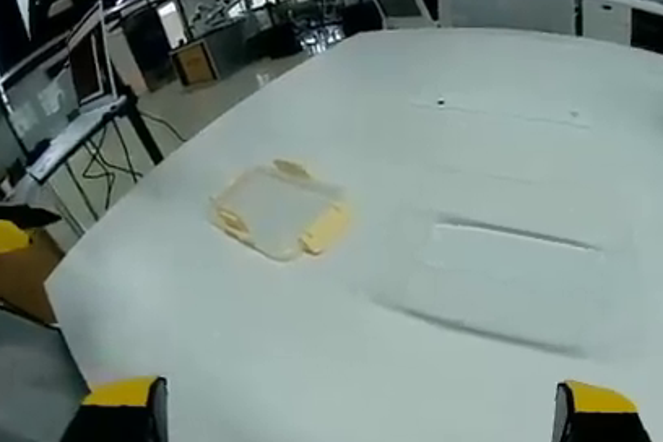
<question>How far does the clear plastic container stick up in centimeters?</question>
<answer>3.0</answer>
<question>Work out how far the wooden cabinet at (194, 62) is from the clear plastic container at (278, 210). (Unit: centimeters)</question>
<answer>531.5</answer>
